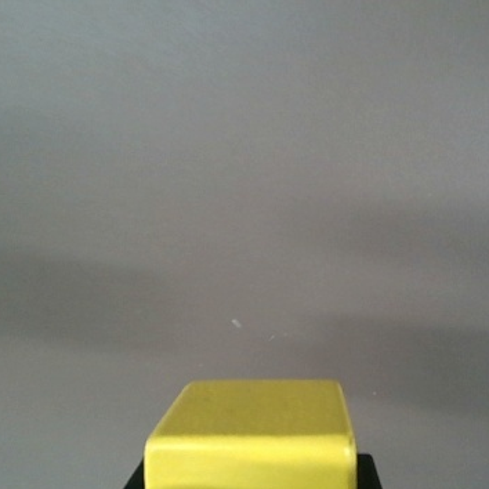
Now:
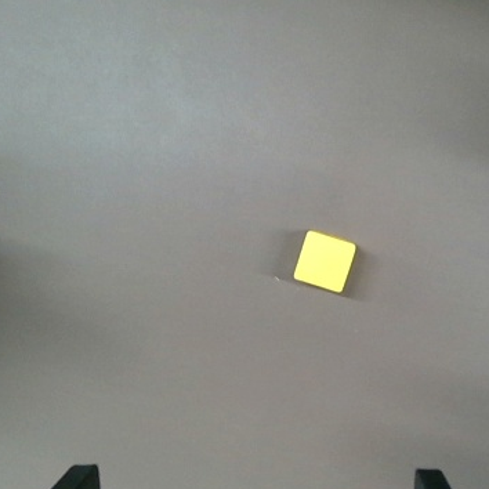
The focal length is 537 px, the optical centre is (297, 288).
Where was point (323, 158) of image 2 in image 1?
[298, 106]
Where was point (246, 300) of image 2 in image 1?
[184, 363]
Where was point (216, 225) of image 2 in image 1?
[113, 243]
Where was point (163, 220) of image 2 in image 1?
[18, 239]
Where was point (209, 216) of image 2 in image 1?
[98, 227]
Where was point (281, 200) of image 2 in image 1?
[225, 192]
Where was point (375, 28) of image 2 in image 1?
out of view
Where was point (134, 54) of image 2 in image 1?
out of view
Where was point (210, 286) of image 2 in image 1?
[120, 344]
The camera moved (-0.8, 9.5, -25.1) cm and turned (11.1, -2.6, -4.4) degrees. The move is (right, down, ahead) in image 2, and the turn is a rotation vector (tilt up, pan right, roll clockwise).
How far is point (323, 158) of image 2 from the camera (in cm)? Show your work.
In image 1: (298, 106)
Lens distortion: small
Without the rotation = (298, 106) rotated by (-11.1, 2.6, 4.4) degrees = (331, 217)
Disparity in y = 217 - 158 = 59 px
Pixels from centre = 217 - 288 = -71 px
Depth = (focal length × move down - pixels from centre × move ahead) / disparity = (537 × 9.5 - (-71) × (-25.1)) / 59 = (5101.5 - 1782.1) / 59 = 3319.4 / 59 = 56.3 cm
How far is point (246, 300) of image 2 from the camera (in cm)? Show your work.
In image 1: (184, 363)
Lens distortion: small
Without the rotation = (184, 363) rotated by (-11.1, 2.6, 4.4) degrees = (195, 464)
Disparity in y = 464 - 300 = 164 px
Pixels from centre = 464 - 288 = 176 px
Depth = (focal length × move down - pixels from centre × move ahead) / disparity = (537 × 9.5 - 176 × (-25.1)) / 164 = (5101.5 - (-4417.6)) / 164 = 9519.1 / 164 = 58.0 cm
